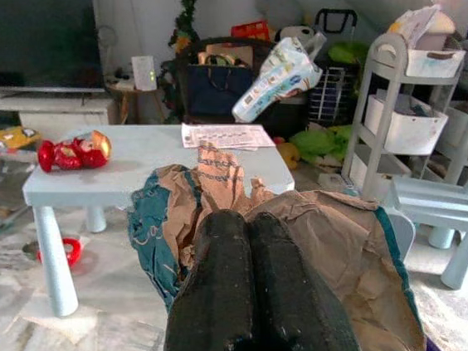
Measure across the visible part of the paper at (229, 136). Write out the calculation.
Real span ≈ 31.1 cm
Opposite edges: (182, 136), (269, 137)
Span in the image = √((269 - 182)² + (137 - 136)²) = 87 px
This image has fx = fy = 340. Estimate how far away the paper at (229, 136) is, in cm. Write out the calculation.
Distance from the camera = focal length · real span / span in the image = 340 · 31.1 / 87 = 121.5 cm
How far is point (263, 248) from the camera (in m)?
0.07
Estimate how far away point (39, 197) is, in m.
0.86
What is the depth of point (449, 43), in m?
1.33
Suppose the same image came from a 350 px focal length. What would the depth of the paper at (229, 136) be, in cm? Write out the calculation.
Distance from the camera = focal length · real span / span in the image = 350 · 31.1 / 87 = 125.1 cm
